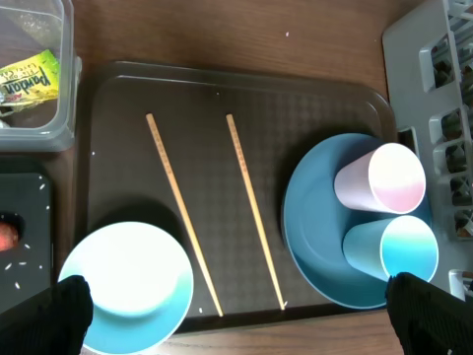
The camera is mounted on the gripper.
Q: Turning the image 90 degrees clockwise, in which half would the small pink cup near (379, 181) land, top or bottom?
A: bottom
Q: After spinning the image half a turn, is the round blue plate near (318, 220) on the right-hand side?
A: no
